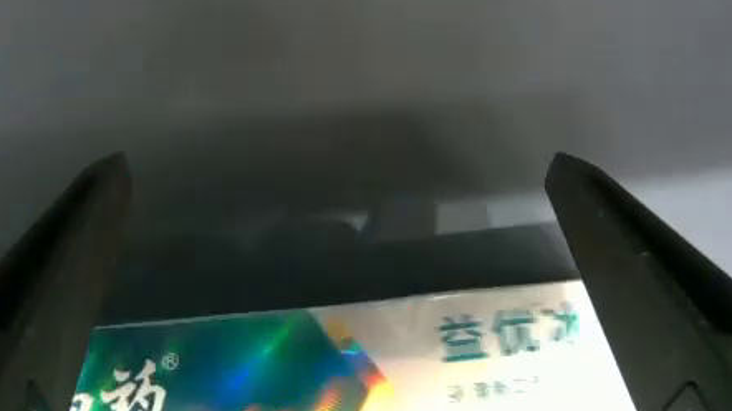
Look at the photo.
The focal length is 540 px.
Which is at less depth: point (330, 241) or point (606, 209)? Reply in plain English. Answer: Point (606, 209) sits closer.
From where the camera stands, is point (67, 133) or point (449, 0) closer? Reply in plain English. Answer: That's point (67, 133).
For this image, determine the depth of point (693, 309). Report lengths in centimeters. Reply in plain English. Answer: Roughly 8.8 centimeters.
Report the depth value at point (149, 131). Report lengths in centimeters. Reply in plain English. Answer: The camera is 17.4 centimeters from point (149, 131).
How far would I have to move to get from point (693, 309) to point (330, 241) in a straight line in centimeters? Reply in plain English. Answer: Close to 11.1 centimeters.
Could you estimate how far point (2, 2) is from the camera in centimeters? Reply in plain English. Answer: Estimated at 17.3 centimeters.
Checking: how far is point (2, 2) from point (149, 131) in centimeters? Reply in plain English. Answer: About 7.1 centimeters, straight-line.
